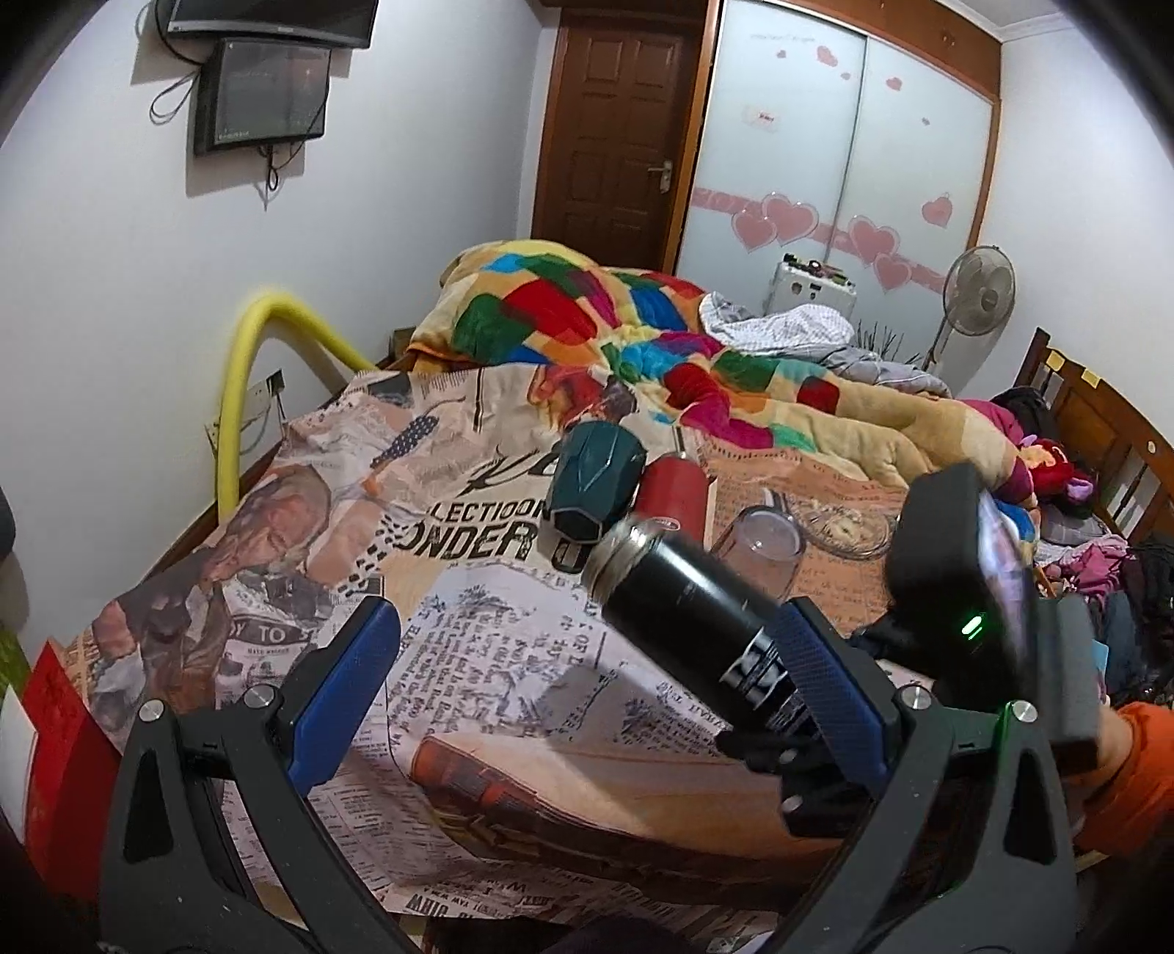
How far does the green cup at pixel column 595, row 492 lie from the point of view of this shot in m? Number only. 0.336
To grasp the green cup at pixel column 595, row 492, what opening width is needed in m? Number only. 0.063
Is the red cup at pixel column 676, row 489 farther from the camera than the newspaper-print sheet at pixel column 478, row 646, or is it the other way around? red cup
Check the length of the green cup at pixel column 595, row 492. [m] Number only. 0.102
